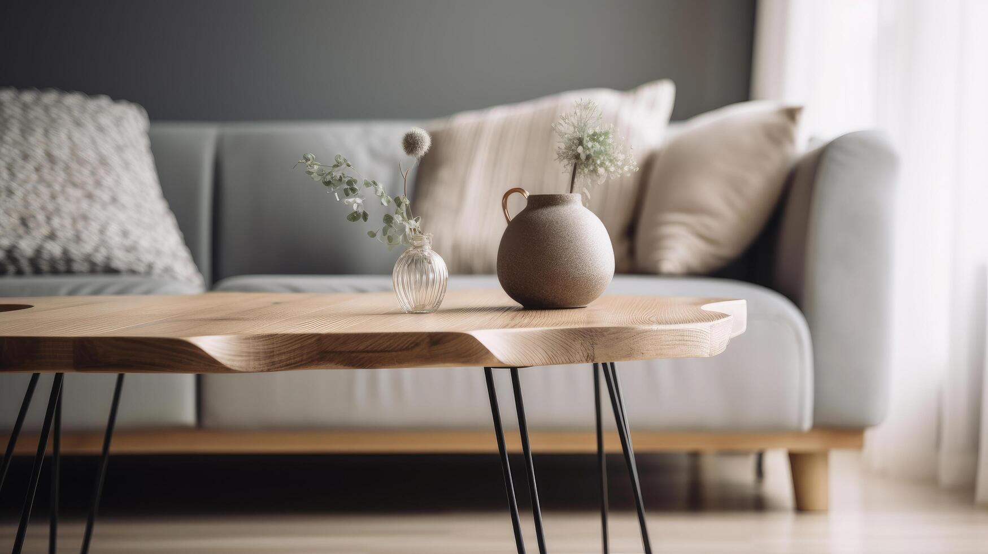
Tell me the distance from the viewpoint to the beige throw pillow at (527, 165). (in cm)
It's roughly 187.3 cm from the lens.
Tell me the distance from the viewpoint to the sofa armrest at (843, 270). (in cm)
It's roughly 151.7 cm from the lens.
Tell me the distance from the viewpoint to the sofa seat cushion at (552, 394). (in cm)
It's roughly 150.6 cm from the lens.
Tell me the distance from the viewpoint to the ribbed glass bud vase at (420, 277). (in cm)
It's roughly 106.0 cm from the lens.
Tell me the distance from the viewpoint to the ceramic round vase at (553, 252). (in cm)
It's roughly 104.8 cm from the lens.
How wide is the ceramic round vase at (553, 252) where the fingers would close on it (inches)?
Roughly 4.3 in.
